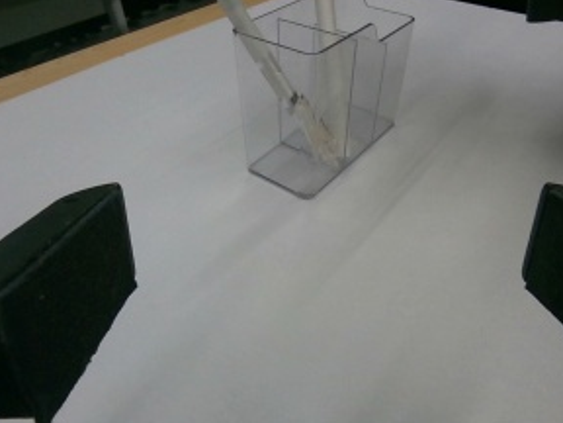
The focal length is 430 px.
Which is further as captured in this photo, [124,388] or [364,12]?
[364,12]

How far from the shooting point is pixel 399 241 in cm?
26.1

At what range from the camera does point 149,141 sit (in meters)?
0.35

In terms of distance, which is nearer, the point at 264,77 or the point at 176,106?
the point at 264,77

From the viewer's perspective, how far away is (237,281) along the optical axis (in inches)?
9.52

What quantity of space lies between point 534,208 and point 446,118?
0.389ft

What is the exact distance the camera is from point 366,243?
260mm

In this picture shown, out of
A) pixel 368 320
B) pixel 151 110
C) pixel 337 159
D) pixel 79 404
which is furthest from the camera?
pixel 151 110

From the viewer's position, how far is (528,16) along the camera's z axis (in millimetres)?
279

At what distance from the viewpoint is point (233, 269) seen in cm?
24.8

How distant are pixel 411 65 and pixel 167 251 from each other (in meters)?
0.32

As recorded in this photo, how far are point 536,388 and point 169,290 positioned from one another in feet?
0.63

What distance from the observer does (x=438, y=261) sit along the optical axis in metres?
0.25

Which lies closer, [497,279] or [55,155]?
[497,279]

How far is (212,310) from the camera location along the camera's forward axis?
8.99 inches

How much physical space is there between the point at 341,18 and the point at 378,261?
0.634 ft

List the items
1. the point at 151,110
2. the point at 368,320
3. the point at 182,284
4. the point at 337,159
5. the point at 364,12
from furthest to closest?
the point at 151,110 → the point at 364,12 → the point at 337,159 → the point at 182,284 → the point at 368,320

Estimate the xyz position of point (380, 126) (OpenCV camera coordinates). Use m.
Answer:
(0.078, -0.067, 0.334)

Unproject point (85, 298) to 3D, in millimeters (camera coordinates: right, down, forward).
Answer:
(-34, 15, 74)

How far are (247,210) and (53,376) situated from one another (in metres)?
0.22

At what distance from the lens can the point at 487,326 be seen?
8.47 inches

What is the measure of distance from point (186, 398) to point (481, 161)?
263 mm

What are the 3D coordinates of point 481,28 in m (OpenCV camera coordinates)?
(0.245, -0.224, 0.512)
